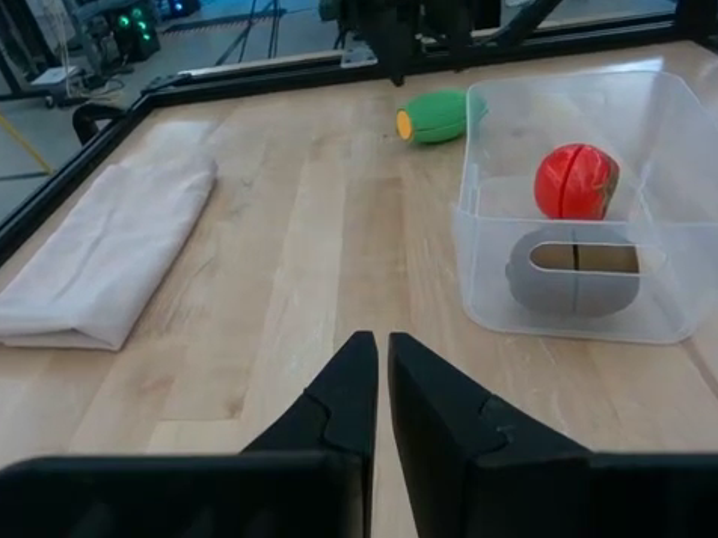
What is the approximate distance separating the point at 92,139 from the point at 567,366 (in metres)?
0.588

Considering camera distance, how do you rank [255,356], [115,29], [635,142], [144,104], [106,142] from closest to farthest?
[255,356] < [635,142] < [106,142] < [144,104] < [115,29]

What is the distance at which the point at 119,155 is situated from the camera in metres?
0.564

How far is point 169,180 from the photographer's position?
0.456 m

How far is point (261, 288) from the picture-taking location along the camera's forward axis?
34.0cm

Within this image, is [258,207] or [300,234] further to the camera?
[258,207]

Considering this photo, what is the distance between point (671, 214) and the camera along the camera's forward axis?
328mm

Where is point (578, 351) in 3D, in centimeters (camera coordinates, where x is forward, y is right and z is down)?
(26.5, 11.7, 4.5)

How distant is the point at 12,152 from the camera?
2980mm

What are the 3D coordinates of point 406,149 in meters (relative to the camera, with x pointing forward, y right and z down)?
(0.479, 0.046, -0.116)

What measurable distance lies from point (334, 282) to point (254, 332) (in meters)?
0.064

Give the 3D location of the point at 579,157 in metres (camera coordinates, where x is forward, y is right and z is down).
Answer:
(0.321, 0.143, -0.072)

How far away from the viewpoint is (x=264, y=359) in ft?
0.946

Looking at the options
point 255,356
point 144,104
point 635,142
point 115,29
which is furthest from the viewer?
point 115,29

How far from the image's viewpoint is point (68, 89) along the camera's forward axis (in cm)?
346.1

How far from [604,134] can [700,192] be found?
11.4cm

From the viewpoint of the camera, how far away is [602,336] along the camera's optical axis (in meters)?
0.266

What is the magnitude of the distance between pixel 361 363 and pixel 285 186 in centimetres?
38.3

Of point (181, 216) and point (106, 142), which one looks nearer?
point (181, 216)

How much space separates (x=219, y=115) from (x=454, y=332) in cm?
47.6

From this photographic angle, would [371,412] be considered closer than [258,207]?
Yes

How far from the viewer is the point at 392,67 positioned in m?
0.470

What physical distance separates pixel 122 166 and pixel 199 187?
10.4 cm
